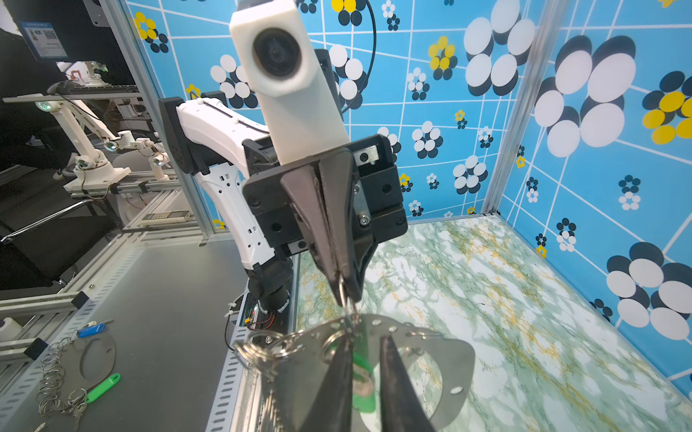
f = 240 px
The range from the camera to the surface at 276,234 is 6.9 inches.
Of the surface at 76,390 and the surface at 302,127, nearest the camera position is the surface at 302,127.
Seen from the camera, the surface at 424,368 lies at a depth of 19.0 inches.
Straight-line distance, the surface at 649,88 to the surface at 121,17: 43.5 inches.
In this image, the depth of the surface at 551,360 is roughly 19.4 inches.
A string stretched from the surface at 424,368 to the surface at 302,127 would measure 19.8 inches.
